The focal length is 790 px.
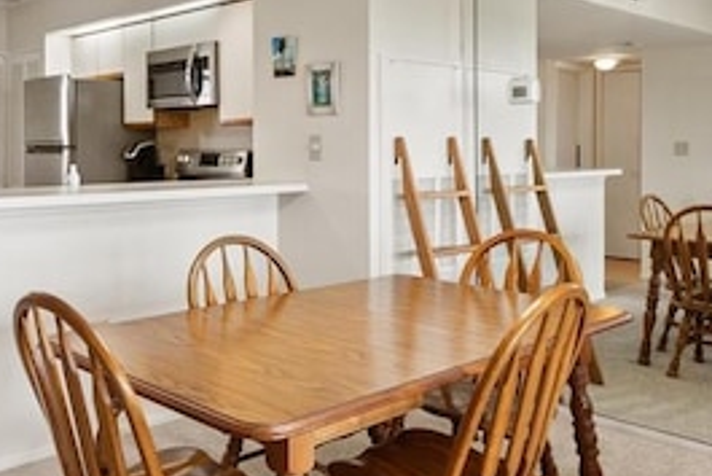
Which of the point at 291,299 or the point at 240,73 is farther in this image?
the point at 240,73

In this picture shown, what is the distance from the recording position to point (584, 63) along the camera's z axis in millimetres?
3951

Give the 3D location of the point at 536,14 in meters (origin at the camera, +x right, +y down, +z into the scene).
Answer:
(0.89, -1.14, 4.04)

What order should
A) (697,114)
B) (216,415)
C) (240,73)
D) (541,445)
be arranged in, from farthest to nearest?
(240,73), (697,114), (541,445), (216,415)

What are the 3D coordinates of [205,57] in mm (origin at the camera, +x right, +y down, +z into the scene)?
(-924, -1102, 4628)

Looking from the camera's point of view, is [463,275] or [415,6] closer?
[463,275]

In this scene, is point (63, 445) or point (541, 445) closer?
point (63, 445)

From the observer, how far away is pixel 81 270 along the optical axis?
3.07 meters

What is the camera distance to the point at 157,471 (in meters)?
1.49

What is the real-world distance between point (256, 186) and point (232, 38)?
1.37 metres

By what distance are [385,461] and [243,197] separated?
186cm

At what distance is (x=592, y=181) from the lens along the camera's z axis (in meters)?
3.99

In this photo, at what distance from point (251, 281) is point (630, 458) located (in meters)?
1.63

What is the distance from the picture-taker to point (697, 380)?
148 inches

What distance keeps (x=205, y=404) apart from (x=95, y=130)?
4358 mm

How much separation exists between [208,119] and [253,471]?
2899 mm

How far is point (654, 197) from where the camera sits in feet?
12.2

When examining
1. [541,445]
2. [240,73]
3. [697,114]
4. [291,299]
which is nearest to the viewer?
[541,445]

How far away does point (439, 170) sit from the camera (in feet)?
13.0

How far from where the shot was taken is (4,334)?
286 cm

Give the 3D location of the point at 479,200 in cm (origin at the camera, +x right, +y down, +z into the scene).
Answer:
(61, -21, 418)

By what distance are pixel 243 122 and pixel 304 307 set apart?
2627mm

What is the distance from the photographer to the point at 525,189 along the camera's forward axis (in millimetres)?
4135
